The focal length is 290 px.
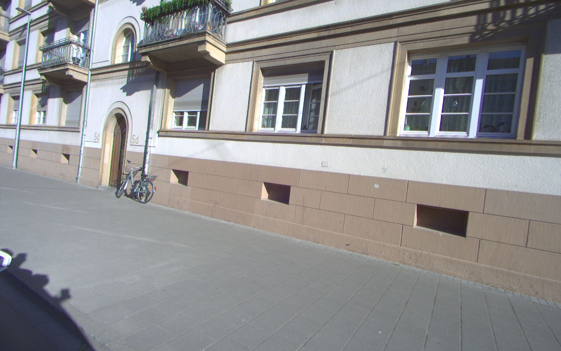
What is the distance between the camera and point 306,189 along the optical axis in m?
6.60

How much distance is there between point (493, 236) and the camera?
4.77m

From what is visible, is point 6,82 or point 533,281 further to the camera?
point 6,82

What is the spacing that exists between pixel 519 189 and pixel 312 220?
3.70 meters

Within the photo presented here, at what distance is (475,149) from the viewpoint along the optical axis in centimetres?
490

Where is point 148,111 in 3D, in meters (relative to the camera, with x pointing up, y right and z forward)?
(2.37, -4.60, 9.94)

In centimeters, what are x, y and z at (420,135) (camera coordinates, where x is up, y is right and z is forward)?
(90, 271, 563)

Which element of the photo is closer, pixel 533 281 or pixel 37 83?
pixel 533 281

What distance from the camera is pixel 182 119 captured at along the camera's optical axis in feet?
31.7

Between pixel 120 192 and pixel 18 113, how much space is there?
42.7 ft

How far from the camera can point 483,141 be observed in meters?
4.85

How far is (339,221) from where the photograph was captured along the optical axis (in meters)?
6.16

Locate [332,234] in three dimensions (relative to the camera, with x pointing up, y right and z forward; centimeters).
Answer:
(-106, 111, 623)

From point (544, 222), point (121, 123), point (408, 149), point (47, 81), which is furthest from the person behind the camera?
point (47, 81)

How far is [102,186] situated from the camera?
11.5m

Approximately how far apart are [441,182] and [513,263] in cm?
161

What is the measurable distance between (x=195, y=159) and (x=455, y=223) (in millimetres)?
6784

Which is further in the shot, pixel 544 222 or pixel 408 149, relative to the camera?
pixel 408 149

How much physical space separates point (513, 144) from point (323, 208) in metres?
3.49

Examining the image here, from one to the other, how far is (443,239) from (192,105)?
25.2ft

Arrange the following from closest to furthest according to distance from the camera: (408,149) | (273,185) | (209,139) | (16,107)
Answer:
(408,149)
(273,185)
(209,139)
(16,107)

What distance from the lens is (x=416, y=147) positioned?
5.42 m

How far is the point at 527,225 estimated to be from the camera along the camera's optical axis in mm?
4537
